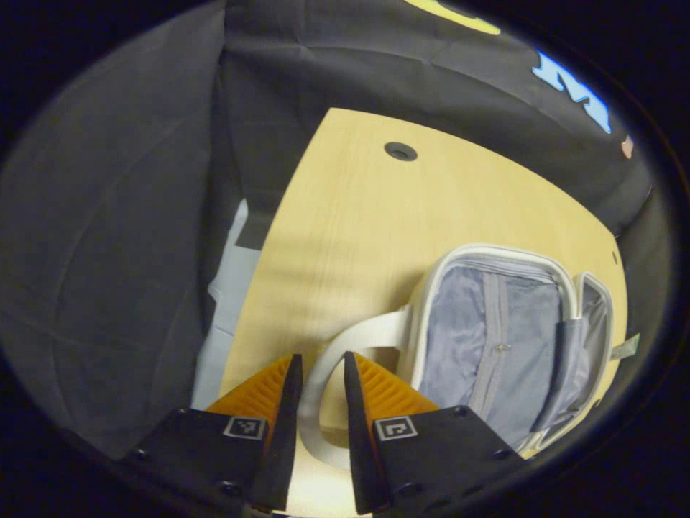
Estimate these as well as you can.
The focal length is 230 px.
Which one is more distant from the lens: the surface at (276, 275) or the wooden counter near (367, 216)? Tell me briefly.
The wooden counter near (367, 216) is farther.

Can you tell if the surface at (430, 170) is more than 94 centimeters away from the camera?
No.

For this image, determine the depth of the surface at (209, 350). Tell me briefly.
About 104.1 centimeters.

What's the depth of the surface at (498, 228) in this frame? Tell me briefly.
It's 35.3 centimeters away.

